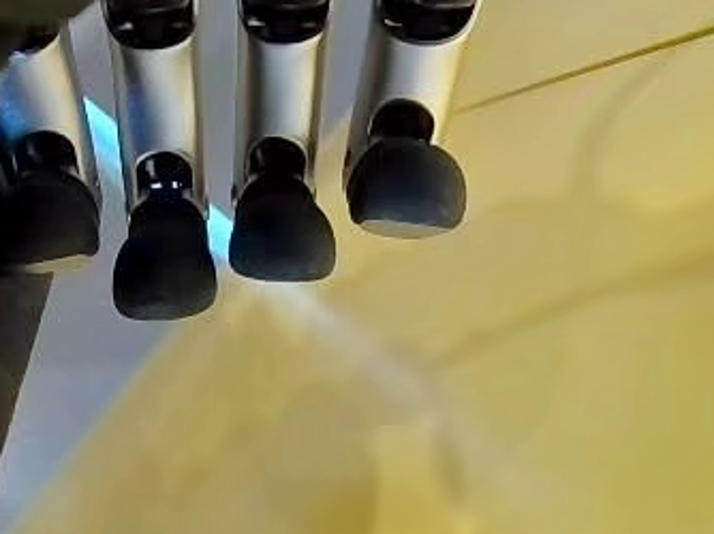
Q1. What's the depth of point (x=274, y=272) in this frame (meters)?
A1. 0.120 m

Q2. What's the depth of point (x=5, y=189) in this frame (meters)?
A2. 0.093 m

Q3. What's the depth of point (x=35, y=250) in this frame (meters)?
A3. 0.090 m

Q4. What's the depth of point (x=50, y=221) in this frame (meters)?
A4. 0.092 m

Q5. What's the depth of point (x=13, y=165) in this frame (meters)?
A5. 0.094 m

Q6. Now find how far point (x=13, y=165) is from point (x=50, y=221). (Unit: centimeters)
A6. 1.1 cm

